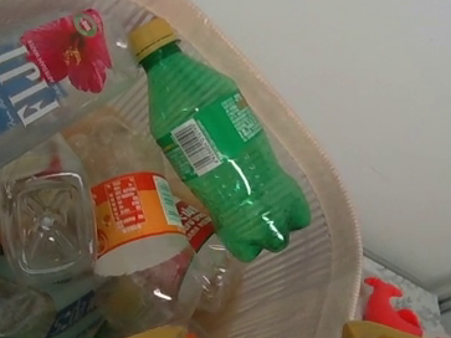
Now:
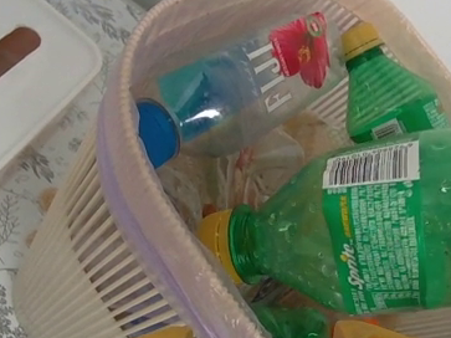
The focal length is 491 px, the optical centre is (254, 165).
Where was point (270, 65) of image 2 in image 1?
[23, 71]
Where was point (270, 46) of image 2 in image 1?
[22, 50]
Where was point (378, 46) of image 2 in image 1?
[173, 43]
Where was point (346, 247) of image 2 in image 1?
moved
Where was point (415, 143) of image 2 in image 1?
moved
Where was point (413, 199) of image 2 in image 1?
moved
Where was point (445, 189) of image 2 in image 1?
moved
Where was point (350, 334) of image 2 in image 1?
on the gripper
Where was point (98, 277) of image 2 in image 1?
out of view
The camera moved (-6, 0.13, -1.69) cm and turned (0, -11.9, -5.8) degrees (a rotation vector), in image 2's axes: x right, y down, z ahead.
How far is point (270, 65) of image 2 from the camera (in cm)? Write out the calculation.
Same point in image 1: (23, 71)
Lens distortion: small
Corrected for the turn = (23, 71) rotated by (0, 11.9, 5.8) degrees = (147, 61)
Disparity in x = 147 - 270 = -123 px
Pixels from centre = 147 - 254 = -107 px
Depth = (focal length * move right - pixels from centre * move ahead) / disparity = (491 * (-6) - (-107) * (-1.69)) / (-123) = (-2946 - 180.83) / (-123) = -3126.83 / (-123) = 25.4 cm
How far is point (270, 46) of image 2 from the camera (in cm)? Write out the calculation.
Same point in image 1: (22, 50)
Lens distortion: small
Corrected for the turn = (22, 50) rotated by (0, 11.9, 5.8) degrees = (149, 42)
Disparity in x = 149 - 270 = -121 px
Pixels from centre = 149 - 254 = -105 px
Depth = (focal length * move right - pixels from centre * move ahead) / disparity = (491 * (-6) - (-105) * (-1.69)) / (-121) = (-2946 - 177.45) / (-121) = -3123.45 / (-121) = 25.8 cm
